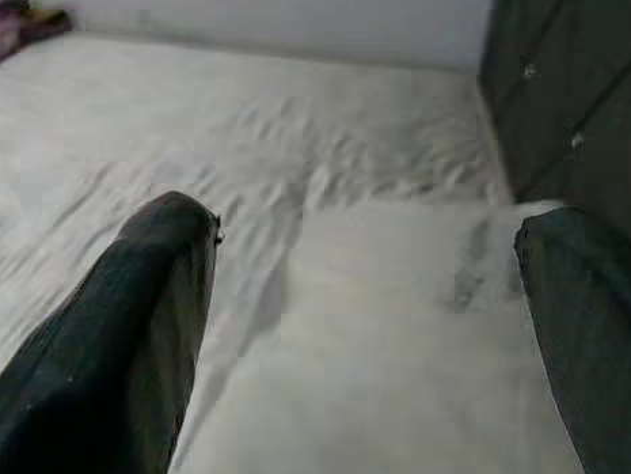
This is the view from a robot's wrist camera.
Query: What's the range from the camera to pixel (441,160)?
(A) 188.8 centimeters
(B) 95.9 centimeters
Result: B
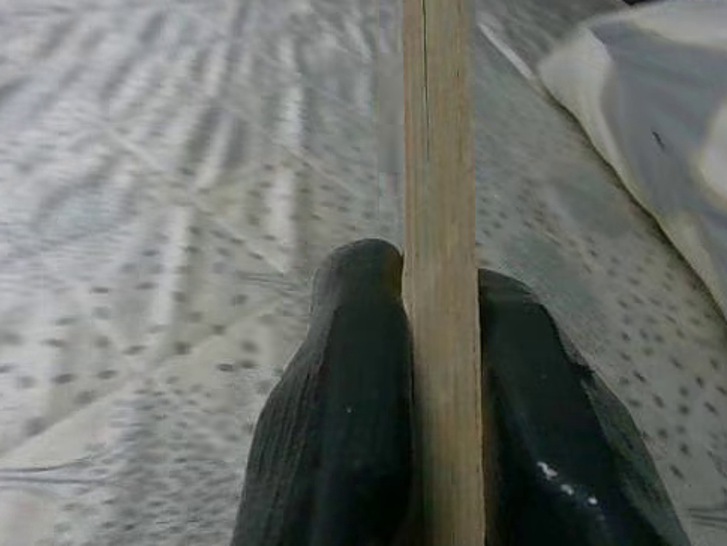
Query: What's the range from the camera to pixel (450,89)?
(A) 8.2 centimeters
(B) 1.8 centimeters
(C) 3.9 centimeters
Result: A
